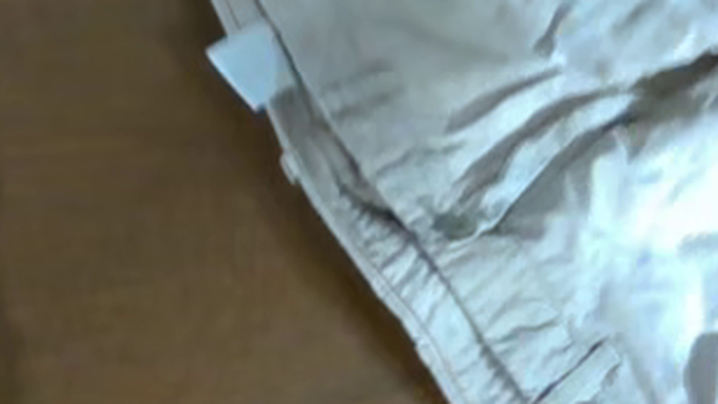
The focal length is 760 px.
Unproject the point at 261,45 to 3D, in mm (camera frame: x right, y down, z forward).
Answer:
(-50, -80, 380)

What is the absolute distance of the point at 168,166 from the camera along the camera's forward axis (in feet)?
1.186

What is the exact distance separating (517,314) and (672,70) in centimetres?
17.8

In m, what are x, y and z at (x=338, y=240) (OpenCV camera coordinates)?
(-0.011, 0.018, 0.355)

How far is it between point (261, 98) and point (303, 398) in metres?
0.144

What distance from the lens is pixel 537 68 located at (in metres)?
0.414

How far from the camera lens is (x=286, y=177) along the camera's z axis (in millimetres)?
380

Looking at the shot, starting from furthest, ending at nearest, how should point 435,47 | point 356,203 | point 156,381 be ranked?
point 435,47 > point 356,203 > point 156,381

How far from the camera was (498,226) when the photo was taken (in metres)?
0.377

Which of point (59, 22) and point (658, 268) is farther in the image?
point (658, 268)

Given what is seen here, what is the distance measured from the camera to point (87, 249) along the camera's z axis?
0.339 m

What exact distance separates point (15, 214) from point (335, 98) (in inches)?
6.39

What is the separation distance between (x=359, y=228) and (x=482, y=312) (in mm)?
70

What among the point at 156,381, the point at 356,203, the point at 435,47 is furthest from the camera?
the point at 435,47

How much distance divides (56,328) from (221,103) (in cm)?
13.5

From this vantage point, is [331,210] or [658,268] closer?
[331,210]

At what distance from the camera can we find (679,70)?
440mm

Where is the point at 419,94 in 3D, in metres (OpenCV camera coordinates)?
(0.030, -0.056, 0.393)

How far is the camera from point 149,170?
1.174 feet

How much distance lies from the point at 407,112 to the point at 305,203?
7.0 cm

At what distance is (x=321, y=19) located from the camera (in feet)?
1.305

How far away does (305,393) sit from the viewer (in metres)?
0.353

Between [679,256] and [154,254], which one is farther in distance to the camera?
[679,256]
